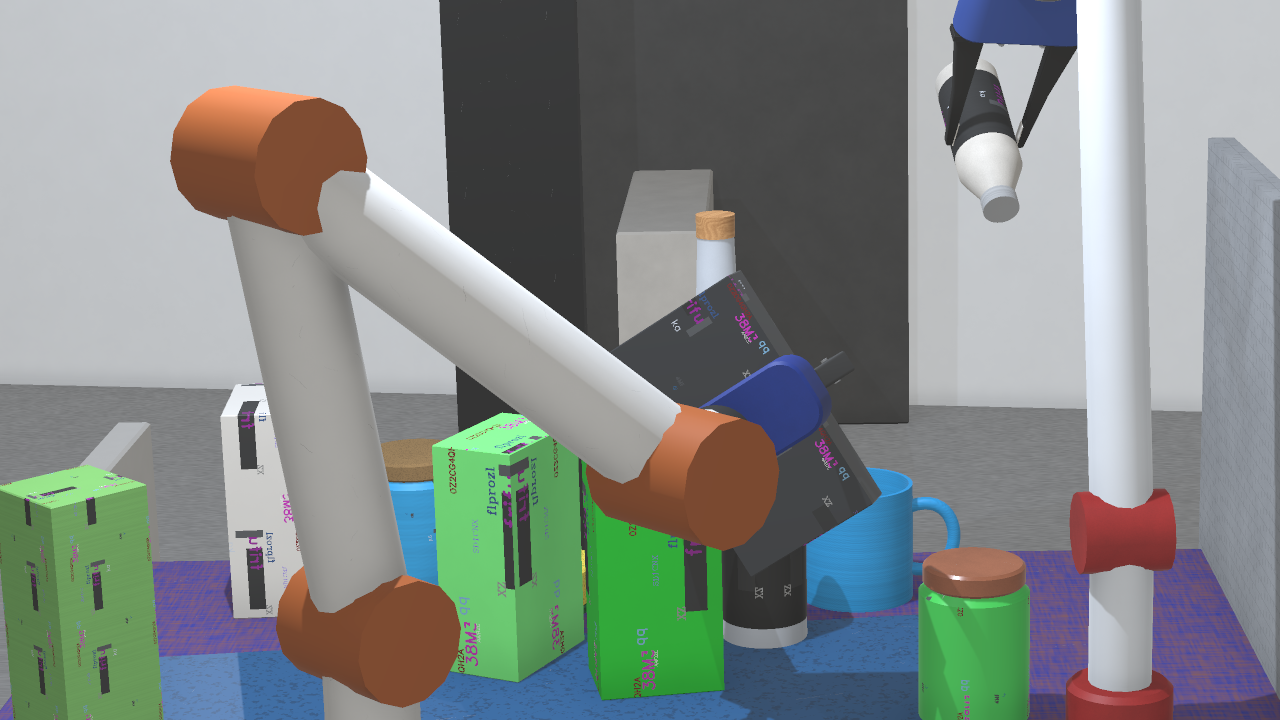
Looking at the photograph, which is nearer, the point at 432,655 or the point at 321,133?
the point at 321,133

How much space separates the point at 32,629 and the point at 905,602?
26.77 inches

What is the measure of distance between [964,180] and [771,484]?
74.0 cm

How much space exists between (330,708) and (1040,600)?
2.272 ft

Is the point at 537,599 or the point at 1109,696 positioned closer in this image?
the point at 1109,696

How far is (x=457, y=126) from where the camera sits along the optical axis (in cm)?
369.2

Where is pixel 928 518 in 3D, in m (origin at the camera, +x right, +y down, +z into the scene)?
(0.474, 0.261, 4.384)

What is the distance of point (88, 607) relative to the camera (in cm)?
172.9

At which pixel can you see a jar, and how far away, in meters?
(974, 636), 1.761 meters

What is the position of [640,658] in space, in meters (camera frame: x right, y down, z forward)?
(0.000, 0.209, 1.868)

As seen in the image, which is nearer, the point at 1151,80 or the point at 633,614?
the point at 633,614

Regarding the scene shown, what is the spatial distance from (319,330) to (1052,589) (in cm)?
80.5

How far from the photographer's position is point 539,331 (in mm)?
1480

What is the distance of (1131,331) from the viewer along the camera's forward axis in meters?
1.735

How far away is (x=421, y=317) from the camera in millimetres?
1473

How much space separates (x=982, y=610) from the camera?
1756mm

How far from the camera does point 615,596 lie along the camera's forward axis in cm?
185.4

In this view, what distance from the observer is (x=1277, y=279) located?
5.985 feet
